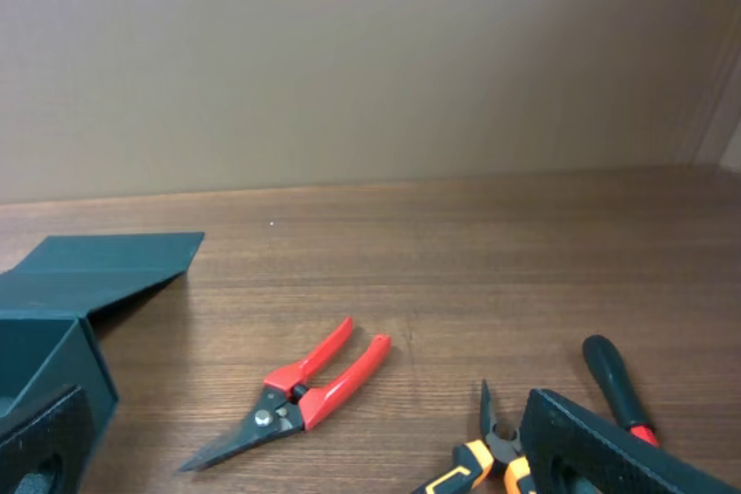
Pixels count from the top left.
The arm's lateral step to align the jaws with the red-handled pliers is 0.4 inches left.
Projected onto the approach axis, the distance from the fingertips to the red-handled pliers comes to 6.0 inches.
